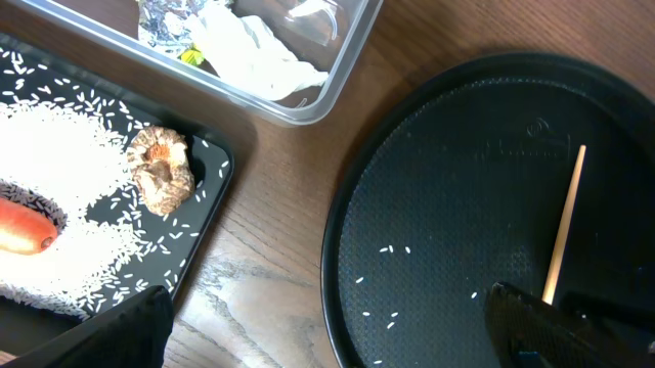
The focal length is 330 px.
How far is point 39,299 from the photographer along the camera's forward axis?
0.810ft

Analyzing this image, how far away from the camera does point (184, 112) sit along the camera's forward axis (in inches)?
10.30

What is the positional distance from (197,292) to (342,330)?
0.121 metres

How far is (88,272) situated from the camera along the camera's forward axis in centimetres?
25.0

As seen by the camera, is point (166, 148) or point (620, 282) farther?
point (620, 282)

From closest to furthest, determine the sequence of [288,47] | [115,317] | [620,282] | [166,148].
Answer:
[115,317], [166,148], [288,47], [620,282]

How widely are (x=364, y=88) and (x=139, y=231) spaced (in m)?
0.214

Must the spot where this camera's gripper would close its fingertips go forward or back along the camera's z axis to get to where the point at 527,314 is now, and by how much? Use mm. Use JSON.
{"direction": "back", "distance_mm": 19}

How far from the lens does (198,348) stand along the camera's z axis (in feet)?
0.863

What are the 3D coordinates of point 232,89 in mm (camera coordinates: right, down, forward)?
(-77, -75, 261)

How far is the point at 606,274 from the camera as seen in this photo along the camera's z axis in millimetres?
304

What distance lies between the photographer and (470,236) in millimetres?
288

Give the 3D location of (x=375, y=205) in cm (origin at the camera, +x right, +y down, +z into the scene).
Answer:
(3.7, 1.8, 27.7)

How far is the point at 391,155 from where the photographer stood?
279 millimetres

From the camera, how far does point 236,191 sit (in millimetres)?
267

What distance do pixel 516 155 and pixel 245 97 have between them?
0.239 meters

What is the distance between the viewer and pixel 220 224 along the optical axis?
26.5 centimetres

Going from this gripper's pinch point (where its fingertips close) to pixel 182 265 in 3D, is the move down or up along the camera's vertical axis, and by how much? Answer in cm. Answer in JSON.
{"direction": "down", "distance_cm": 2.9}

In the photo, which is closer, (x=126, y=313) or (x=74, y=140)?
(x=126, y=313)

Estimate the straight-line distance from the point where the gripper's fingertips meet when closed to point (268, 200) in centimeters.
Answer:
18.3

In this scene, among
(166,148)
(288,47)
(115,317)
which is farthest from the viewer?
(288,47)

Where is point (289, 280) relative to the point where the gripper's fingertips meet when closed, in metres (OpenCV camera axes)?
(-0.033, 0.045, 0.177)

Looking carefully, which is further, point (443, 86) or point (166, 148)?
point (443, 86)

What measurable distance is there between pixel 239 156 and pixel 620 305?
371 mm

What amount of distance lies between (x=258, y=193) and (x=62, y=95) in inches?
6.48

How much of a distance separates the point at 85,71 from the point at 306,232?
210mm

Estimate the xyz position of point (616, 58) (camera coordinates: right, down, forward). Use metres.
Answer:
(0.272, -0.120, 0.312)
